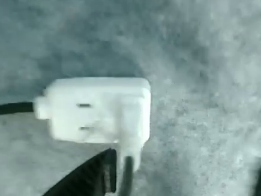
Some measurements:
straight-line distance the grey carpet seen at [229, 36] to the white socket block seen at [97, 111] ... 0.071 m.
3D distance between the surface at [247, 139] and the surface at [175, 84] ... 0.056 m.
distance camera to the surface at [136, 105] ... 0.119 m.
